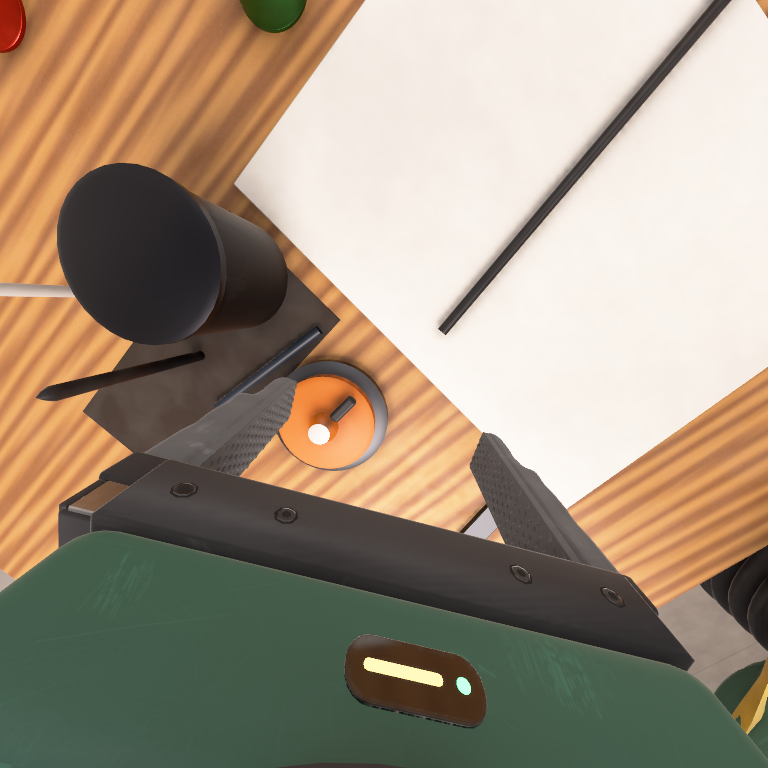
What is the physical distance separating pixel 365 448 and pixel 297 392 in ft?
0.280

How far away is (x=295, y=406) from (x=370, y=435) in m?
0.077

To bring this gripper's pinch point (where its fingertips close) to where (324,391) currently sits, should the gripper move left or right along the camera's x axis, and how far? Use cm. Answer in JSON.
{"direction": "left", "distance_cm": 5.7}

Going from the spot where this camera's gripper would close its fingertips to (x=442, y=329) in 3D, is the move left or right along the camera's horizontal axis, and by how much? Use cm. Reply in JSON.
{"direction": "right", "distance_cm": 5.3}

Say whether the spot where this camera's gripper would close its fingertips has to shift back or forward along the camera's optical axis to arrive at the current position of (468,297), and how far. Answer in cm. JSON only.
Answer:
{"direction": "forward", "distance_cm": 9.8}

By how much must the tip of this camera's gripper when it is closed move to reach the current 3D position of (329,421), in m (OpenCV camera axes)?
(-0.051, 0.011, 0.105)

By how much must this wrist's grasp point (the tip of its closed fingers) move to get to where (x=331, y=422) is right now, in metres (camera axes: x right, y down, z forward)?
(-0.050, 0.012, 0.106)

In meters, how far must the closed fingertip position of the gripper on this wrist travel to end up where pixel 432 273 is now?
0.168

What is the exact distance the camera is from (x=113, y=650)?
36mm

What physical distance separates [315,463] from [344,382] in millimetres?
89

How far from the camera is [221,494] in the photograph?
0.064 meters

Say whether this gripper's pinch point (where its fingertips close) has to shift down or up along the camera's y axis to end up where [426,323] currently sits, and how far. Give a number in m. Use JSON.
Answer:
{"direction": "up", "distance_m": 0.082}

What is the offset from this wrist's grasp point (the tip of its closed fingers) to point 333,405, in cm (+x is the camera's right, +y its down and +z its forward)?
(-4.9, -0.4, 11.4)

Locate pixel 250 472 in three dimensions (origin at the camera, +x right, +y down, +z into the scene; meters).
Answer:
(-0.152, 0.101, 0.358)

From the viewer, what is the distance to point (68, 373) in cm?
34.3

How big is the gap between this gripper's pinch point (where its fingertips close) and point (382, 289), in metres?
0.157

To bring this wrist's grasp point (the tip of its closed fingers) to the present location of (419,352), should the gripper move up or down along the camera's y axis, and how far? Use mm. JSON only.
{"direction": "up", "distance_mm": 55}

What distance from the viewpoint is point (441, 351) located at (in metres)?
0.305

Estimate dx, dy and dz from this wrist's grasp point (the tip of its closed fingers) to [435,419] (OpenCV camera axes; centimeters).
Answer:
(5.2, 1.3, 14.2)

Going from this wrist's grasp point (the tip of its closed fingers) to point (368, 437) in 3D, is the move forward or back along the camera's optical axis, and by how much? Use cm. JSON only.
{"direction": "forward", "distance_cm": 12.0}
